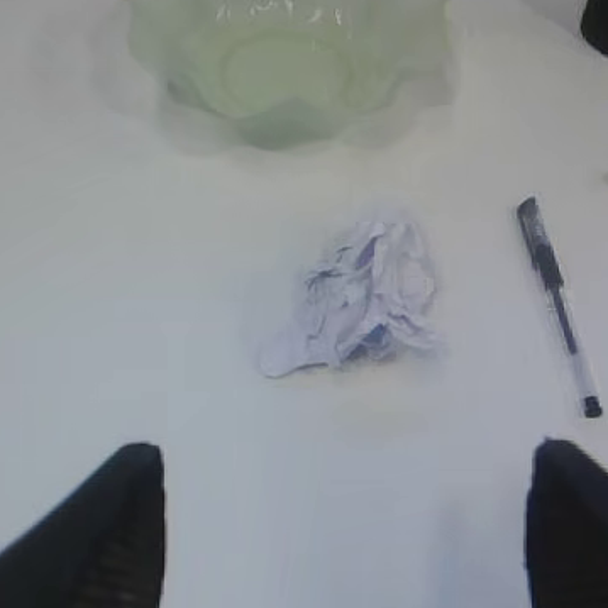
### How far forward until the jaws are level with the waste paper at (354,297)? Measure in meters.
0.299 m

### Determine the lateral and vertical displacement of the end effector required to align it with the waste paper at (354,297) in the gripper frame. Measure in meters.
0.008 m to the right and 0.089 m down

